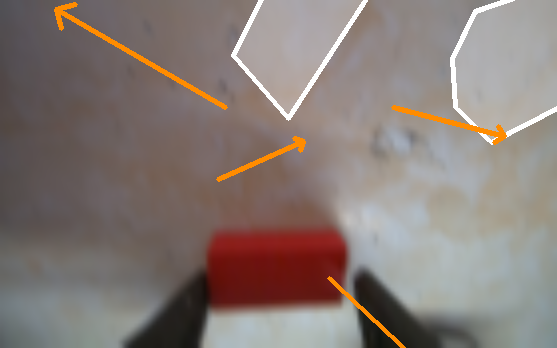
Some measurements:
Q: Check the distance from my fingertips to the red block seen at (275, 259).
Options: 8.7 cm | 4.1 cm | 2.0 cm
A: 2.0 cm
